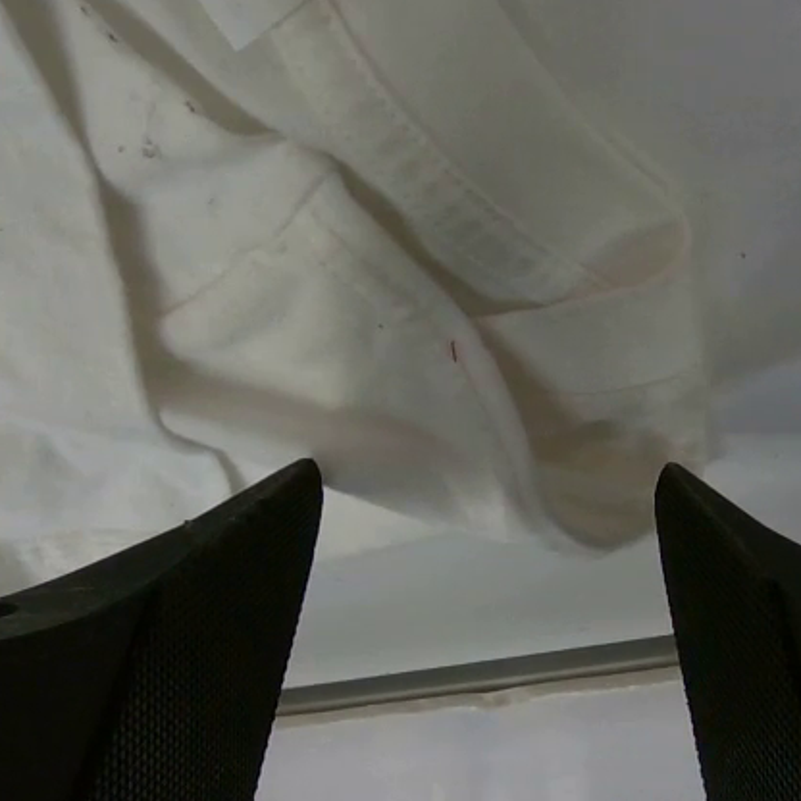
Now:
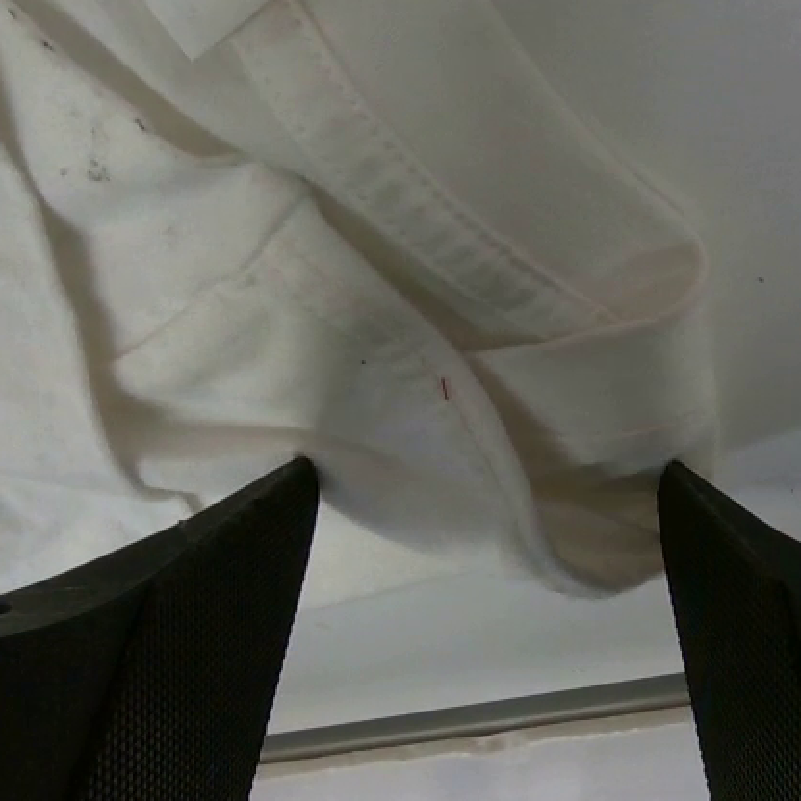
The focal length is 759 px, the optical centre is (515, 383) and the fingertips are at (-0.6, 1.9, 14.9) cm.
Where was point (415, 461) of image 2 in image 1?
[425, 421]
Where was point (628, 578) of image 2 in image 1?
[622, 536]
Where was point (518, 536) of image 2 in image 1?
[520, 497]
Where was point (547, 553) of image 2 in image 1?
[546, 514]
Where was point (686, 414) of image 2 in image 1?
[675, 376]
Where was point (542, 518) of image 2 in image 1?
[541, 480]
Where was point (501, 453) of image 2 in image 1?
[505, 415]
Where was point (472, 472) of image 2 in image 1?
[478, 433]
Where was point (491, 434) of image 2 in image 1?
[496, 396]
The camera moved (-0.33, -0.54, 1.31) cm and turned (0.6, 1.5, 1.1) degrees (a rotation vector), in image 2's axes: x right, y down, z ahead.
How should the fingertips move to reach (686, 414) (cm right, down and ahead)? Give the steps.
In image 1: (675, 376)
Lens distortion: small
Without the rotation = (675, 376) rotated by (-0.6, -1.5, -1.1) degrees = (654, 381)
Parallax in y = 381 - 414 = -33 px
Pixels from centre = 381 - 383 = -2 px
Depth = (focal length * move down - pixels from centre * move ahead) / parallax = (759 * (-0.54) - (-2) * 1.31) / (-33) = (-409.86 - (-2.62)) / (-33) = -407.24 / (-33) = 12.3 cm
Right of the camera = (x - centre x) * depth / focal length = (686 - 515) * 12.3 / 759 = 2.8 cm
Down from the camera = (y - centre y) * depth / focal length = (414 - 383) * 12.3 / 759 = 0.5 cm
Offset = (right, down, depth) - fingertips = (2.8, 0.5, 12.3) - (-0.6, 1.9, 14.9) = (3.4, -1.4, -2.6) cm
Between the fingers? no
